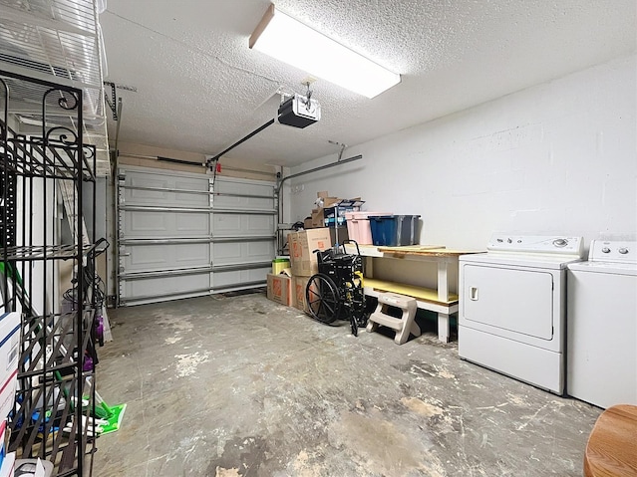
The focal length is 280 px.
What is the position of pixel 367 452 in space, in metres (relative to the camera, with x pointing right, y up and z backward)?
(0.25, -1.11, -1.43)

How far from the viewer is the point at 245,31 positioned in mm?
1853

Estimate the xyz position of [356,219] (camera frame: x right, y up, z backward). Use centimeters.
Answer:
(54, 27, -397)

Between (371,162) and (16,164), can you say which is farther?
(371,162)

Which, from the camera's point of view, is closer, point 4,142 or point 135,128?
point 4,142

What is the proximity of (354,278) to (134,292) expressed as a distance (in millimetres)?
3563

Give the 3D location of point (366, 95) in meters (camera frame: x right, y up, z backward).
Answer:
(0.46, 1.37, -2.64)

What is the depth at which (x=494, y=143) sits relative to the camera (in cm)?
290

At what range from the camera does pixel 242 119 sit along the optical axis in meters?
3.41

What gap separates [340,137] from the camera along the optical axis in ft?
13.7

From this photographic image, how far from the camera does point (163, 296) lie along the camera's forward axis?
15.3ft

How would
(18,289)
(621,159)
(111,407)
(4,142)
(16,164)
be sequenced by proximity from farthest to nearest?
(621,159) > (111,407) > (18,289) > (16,164) > (4,142)

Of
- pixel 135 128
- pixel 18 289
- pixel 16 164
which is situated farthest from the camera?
pixel 135 128

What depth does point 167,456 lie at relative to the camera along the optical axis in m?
1.42

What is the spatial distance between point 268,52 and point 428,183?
245 centimetres

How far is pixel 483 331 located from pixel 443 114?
243 centimetres

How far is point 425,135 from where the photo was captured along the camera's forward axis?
3.54 metres

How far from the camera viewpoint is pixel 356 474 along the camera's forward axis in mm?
1302

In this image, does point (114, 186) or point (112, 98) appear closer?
point (112, 98)

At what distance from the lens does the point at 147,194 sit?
14.9ft

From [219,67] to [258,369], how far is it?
99.3 inches

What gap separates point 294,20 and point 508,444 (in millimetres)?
2755

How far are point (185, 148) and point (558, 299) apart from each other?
5.15m
